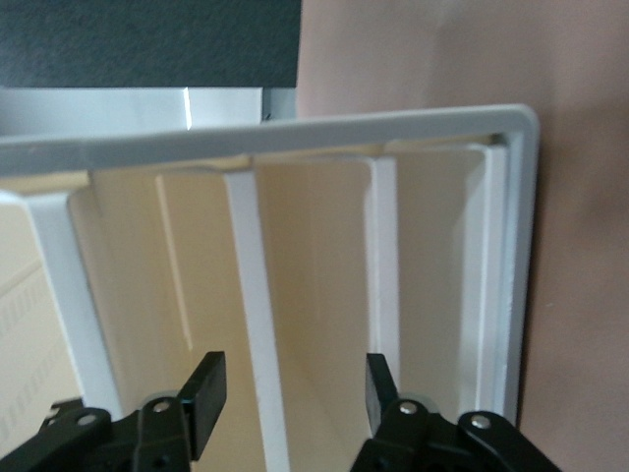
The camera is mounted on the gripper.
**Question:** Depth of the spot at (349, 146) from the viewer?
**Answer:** about 165 mm

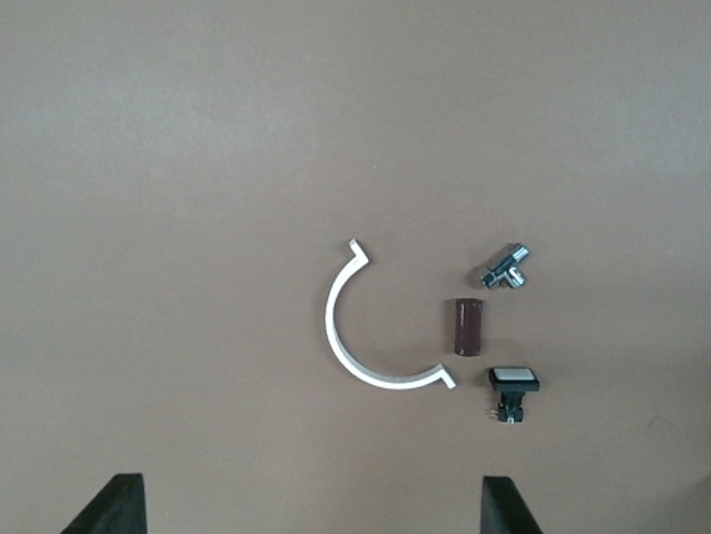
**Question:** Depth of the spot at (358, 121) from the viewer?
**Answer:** about 621 mm

